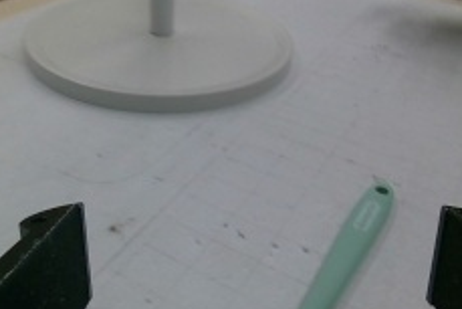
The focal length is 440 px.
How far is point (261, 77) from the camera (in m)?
0.306
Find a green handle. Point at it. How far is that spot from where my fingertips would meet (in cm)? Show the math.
Where the fingertips would meet: pixel (253, 235), depth ≈ 11.4 cm
Green handle: pixel (350, 247), depth ≈ 20.7 cm
Ahead = object depth − fingertip depth = 20.7 − 11.4 = 9.3 cm
Right of the fingertips ≈ 5.4 cm
Down from the fingertips ≈ 1.2 cm
Total distance = √(ahead² + right² + down²) = √(9.3² + 5.4² + 1.2²) = 10.8 cm
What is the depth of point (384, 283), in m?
0.193
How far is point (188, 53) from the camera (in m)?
0.329
